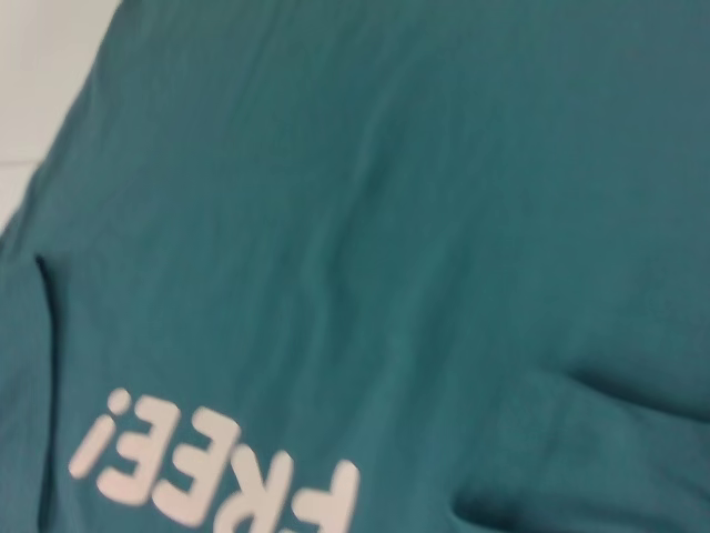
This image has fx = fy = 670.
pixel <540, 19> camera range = 37 centimeters
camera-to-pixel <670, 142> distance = 31 centimeters
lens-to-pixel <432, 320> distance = 32 centimeters
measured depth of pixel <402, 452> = 30 centimeters
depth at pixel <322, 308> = 35 centimeters
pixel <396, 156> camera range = 37 centimeters
